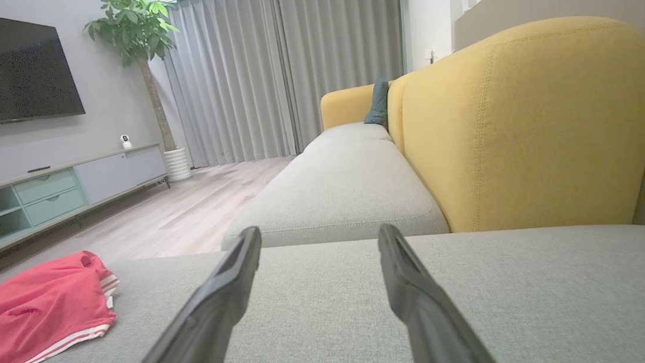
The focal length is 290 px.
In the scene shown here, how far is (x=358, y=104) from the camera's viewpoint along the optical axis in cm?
282.3

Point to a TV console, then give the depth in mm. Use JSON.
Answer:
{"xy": [42, 194], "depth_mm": 1873}

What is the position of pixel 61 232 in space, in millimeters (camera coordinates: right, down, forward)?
(-2055, 395, 2158)

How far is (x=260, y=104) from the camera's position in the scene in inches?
153.77

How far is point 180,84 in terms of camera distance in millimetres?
4000

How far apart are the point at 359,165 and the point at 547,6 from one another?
2.217ft

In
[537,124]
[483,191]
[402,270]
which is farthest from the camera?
[483,191]

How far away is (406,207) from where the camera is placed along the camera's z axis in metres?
0.681

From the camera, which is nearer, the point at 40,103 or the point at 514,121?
the point at 514,121

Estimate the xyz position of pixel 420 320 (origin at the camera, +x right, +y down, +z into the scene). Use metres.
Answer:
(0.025, 0.036, 0.072)

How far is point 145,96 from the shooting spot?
345.0 cm

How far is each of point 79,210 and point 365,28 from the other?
11.041 feet

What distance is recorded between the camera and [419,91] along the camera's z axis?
106.7cm

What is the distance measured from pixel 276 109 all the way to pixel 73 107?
212.1 cm

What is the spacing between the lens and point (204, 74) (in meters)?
3.926

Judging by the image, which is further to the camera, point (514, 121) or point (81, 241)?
point (81, 241)

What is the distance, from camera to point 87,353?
0.304 m

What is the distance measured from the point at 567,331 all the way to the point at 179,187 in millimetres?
3337
